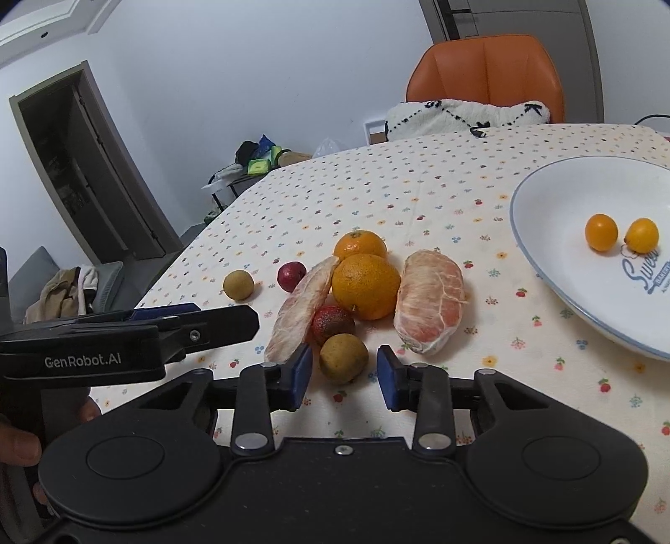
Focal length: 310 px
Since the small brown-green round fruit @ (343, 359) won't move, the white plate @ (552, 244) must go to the left in the image to meet it.
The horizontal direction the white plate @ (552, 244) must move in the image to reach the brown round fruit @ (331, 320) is left.
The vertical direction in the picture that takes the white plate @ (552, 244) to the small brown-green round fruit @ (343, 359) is down.
